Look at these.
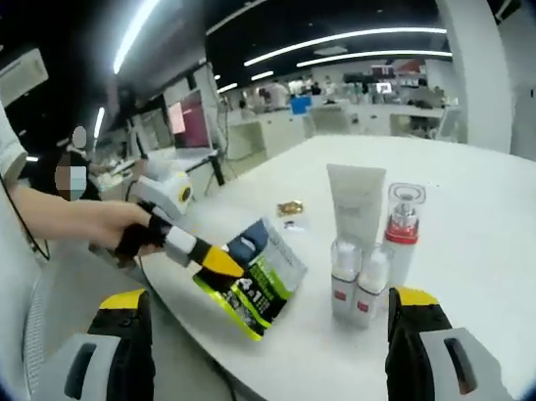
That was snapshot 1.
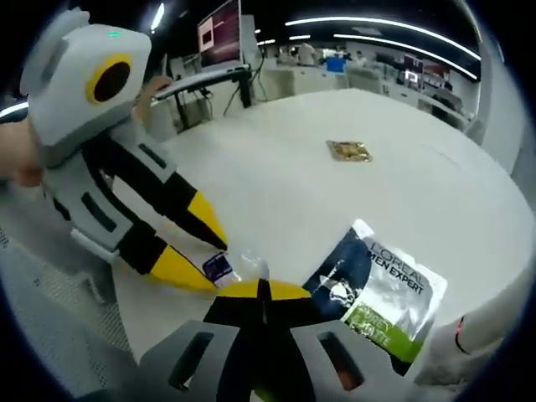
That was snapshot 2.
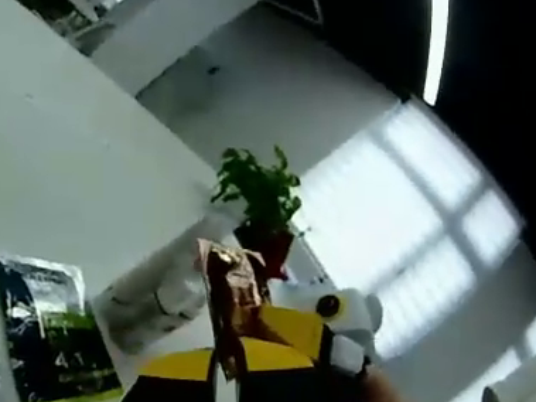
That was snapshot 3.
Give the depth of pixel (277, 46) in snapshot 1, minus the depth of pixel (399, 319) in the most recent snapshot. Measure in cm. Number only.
187.2

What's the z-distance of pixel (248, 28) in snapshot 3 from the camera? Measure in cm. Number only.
339.7

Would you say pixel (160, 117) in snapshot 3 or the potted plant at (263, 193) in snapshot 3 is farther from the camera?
pixel (160, 117) in snapshot 3

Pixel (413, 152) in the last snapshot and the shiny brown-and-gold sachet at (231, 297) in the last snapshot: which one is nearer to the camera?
shiny brown-and-gold sachet at (231, 297) in the last snapshot

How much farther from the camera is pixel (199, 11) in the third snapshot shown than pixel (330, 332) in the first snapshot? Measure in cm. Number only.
228.2

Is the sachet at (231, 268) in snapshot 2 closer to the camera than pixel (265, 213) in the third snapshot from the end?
Yes

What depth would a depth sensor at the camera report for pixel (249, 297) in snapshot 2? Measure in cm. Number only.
8.3

